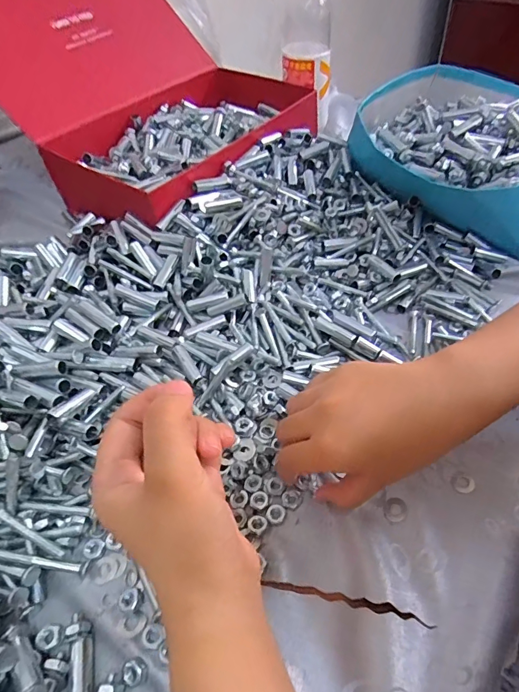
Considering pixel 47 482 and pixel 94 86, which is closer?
pixel 47 482

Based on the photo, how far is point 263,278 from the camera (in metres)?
0.422

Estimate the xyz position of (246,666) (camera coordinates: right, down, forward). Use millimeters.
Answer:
(-5, 134, 164)

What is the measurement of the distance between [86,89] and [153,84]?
0.290 feet

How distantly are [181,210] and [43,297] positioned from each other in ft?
0.514

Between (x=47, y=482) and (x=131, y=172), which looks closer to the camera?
(x=47, y=482)

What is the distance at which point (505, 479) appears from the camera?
277 mm

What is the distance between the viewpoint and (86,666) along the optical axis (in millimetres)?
234

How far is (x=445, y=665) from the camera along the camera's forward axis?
0.690ft

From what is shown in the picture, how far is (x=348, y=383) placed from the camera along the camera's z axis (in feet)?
0.814

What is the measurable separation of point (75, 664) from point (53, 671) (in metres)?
0.011

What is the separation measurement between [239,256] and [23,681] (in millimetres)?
359

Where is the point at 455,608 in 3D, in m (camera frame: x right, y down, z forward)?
(0.121, 0.162, 0.229)

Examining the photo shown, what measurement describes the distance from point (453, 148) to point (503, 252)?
120mm

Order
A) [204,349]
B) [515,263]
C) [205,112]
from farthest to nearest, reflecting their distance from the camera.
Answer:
[205,112], [515,263], [204,349]

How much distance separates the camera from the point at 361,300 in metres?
0.401

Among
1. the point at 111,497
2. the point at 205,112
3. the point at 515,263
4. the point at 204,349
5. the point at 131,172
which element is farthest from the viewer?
the point at 205,112

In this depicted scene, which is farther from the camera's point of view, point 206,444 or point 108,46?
point 108,46

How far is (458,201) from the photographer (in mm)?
408

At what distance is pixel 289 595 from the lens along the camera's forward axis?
24.6cm

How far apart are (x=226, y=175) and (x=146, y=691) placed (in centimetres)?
45.6

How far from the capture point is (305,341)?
36.6 centimetres

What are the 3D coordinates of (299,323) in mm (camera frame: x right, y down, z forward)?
(39, -19, 378)
